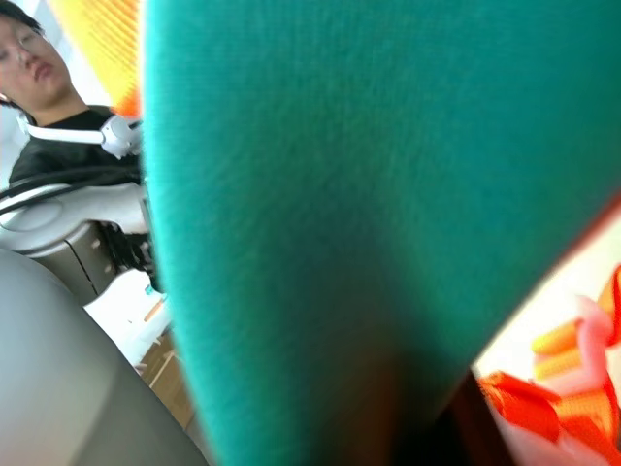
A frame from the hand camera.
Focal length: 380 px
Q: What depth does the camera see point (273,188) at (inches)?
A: 2.0
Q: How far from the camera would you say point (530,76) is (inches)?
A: 2.0
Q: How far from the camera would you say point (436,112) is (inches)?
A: 2.0
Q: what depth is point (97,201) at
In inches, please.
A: 11.5
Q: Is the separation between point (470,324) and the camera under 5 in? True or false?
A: True
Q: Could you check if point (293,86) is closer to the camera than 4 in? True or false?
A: True
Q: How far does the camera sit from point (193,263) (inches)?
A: 2.0
